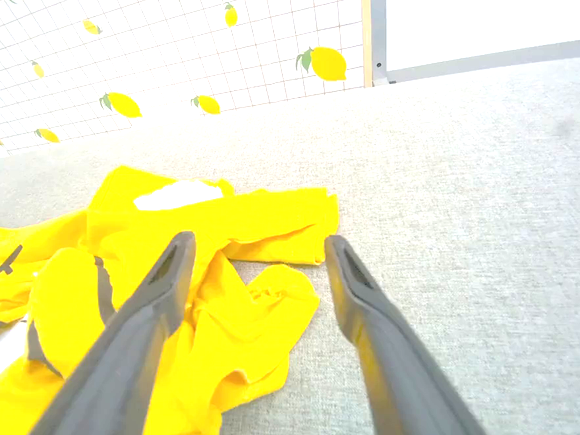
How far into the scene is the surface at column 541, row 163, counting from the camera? That's 216 mm.
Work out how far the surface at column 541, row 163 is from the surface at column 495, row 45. Close to 886 mm.
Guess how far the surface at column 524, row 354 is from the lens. 142 mm or so.
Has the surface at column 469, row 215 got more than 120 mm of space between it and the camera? yes
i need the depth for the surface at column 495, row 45 It's about 897 mm away.
